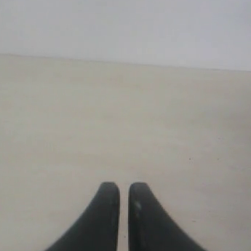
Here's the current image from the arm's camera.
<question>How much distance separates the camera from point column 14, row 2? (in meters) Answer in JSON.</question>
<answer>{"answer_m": 0.644}</answer>
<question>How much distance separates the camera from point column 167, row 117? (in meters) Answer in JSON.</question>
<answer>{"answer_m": 0.504}</answer>
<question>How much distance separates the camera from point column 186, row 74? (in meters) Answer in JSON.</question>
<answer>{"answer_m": 0.636}</answer>
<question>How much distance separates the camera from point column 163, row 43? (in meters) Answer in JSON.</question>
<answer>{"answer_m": 0.651}</answer>
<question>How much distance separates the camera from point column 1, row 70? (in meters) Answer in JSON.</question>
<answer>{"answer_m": 0.632}</answer>
